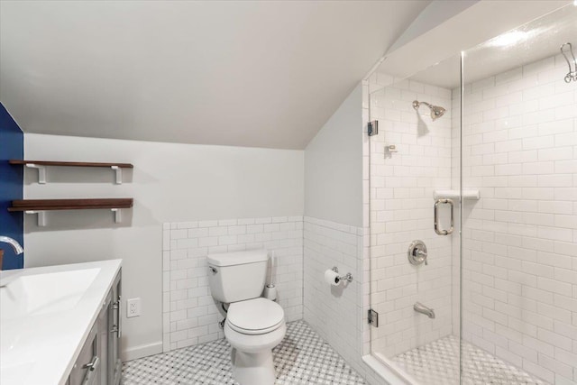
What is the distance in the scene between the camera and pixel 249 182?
2365mm

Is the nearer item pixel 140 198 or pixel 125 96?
pixel 125 96

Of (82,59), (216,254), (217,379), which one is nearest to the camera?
(82,59)

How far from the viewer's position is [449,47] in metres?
1.56

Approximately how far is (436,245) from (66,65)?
251cm

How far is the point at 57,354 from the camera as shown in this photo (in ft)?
2.41

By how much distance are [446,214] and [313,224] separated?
102cm

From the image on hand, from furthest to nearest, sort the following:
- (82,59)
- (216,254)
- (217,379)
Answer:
(216,254)
(217,379)
(82,59)

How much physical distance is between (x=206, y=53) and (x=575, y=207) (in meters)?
2.21

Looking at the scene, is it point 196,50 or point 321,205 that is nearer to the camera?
point 196,50

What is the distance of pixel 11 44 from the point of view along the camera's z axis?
4.20ft

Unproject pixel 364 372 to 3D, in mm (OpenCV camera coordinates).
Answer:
(497, 1177, 1790)

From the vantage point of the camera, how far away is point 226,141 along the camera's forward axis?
222 centimetres

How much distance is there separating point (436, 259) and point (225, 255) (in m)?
1.56

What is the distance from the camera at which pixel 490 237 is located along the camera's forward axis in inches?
73.2

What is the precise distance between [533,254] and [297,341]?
1.74 m

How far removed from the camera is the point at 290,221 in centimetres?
253

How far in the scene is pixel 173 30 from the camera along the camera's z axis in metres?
1.37

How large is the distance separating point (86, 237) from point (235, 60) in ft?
5.07

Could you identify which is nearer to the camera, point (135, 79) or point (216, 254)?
point (135, 79)

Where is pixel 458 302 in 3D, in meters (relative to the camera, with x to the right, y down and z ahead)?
(1.17, 0.76, 1.89)

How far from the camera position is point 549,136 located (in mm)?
1611

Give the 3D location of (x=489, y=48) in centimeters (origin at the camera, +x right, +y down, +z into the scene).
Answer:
(116, -83, 158)
